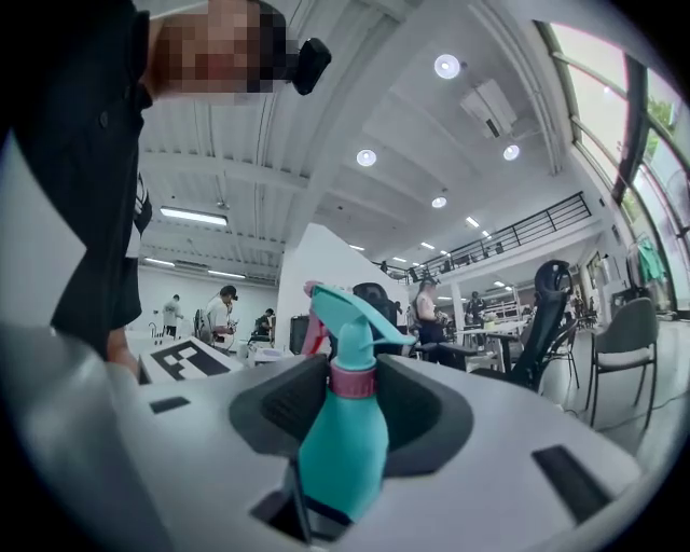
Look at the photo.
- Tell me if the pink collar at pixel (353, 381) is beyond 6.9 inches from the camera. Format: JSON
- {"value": false}
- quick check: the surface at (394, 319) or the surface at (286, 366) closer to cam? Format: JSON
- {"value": "surface at (286, 366)"}
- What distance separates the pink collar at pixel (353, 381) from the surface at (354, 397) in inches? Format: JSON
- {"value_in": 0.5}
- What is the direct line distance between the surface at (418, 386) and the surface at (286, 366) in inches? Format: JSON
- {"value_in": 2.7}
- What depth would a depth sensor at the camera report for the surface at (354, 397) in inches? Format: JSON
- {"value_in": 3.6}
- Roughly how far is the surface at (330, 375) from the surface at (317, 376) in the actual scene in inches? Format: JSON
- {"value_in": 0.4}
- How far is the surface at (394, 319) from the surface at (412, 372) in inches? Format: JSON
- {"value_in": 38.1}
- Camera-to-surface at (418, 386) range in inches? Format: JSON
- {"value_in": 2.5}
